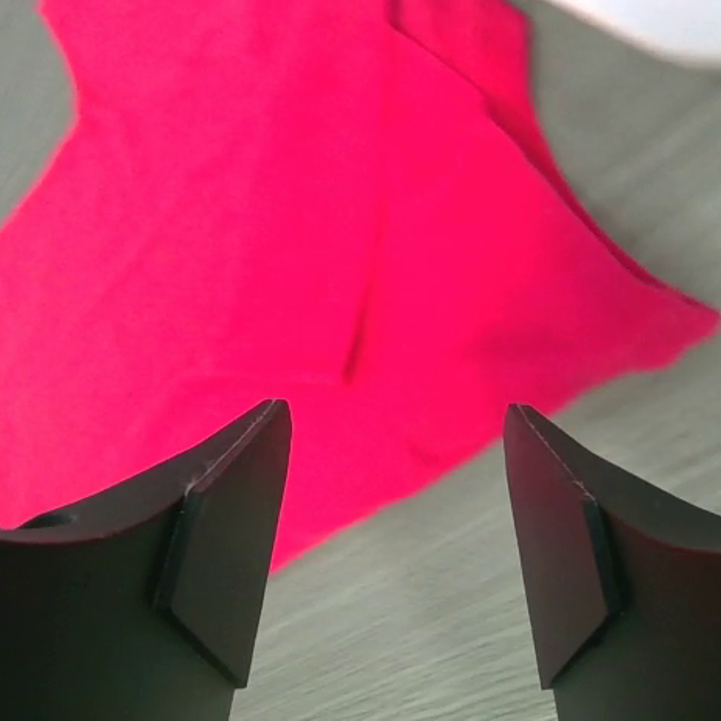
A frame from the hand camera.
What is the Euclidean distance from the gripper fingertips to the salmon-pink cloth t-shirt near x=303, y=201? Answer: Roughly 18.1 cm.
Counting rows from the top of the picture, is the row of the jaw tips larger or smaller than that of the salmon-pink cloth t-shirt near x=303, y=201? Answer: Larger.
